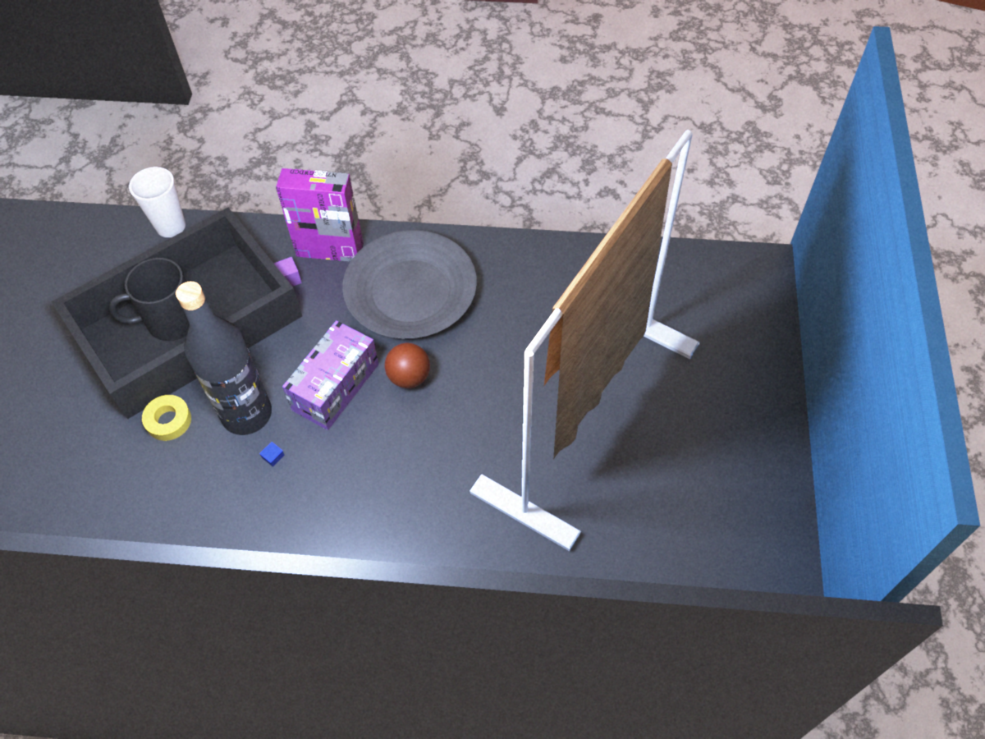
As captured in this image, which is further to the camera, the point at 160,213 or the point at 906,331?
the point at 160,213

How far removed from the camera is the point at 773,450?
1.396m

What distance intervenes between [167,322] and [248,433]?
215mm

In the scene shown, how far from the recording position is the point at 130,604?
3.732 ft

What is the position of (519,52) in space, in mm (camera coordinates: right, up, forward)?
(86, 993, 3073)

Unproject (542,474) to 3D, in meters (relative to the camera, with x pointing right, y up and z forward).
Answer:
(0.070, -0.148, 1.382)

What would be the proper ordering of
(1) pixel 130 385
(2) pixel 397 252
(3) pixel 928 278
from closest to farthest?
1. (3) pixel 928 278
2. (1) pixel 130 385
3. (2) pixel 397 252

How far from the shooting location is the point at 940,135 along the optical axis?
9.388 ft

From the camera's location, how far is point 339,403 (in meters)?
1.416

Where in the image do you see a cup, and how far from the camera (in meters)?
(158, 200), 1.531 meters

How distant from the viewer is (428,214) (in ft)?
8.975

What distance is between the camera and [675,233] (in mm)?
2686

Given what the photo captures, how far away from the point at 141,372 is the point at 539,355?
0.579 metres

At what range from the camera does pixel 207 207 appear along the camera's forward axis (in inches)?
108.78

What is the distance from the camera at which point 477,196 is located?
9.079ft

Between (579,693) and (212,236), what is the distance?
2.915 feet

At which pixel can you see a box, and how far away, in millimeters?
(320, 213), 1490 millimeters

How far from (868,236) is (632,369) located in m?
0.402

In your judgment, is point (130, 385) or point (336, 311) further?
point (336, 311)
